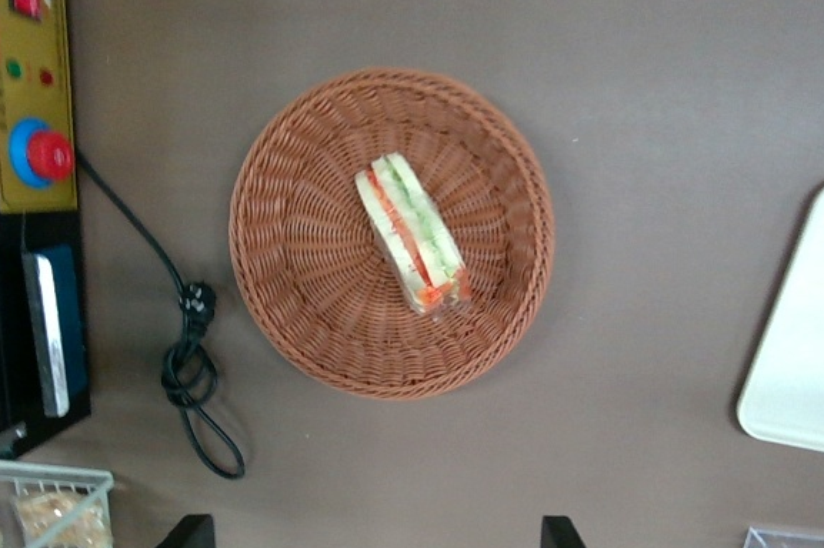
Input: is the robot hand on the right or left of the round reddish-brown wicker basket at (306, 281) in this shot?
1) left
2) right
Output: 2)
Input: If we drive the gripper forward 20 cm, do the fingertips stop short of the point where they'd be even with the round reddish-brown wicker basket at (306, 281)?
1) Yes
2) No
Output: 1)
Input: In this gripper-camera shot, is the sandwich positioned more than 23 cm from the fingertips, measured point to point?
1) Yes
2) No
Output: 1)
